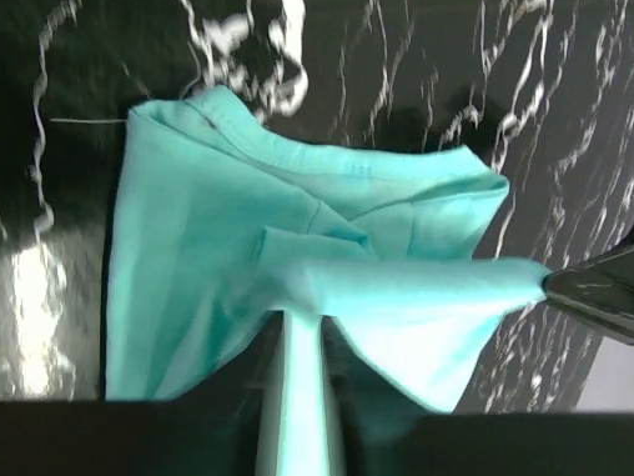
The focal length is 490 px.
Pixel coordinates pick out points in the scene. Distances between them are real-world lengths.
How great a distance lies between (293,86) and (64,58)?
0.304ft

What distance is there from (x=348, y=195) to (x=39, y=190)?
0.453ft

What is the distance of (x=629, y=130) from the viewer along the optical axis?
1.556 ft

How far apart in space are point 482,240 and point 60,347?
0.287 m

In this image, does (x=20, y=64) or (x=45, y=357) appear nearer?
(x=20, y=64)

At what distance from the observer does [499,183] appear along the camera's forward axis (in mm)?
318

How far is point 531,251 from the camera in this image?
422 millimetres

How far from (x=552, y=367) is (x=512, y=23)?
41.2 cm

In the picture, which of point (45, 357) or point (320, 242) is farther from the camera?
point (320, 242)

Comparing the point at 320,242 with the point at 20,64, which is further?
the point at 320,242

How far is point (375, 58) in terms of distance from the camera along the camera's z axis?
9.45 inches

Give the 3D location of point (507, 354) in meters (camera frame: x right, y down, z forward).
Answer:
(0.182, 0.111, 0.461)

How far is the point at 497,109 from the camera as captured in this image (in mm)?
320

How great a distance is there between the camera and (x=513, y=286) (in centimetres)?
28.5

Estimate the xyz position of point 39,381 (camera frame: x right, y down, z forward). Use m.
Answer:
(-0.107, 0.055, 0.182)

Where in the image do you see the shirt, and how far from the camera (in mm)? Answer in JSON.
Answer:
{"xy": [221, 242], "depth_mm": 207}

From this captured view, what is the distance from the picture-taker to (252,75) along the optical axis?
0.201 metres

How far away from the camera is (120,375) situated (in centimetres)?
19.8
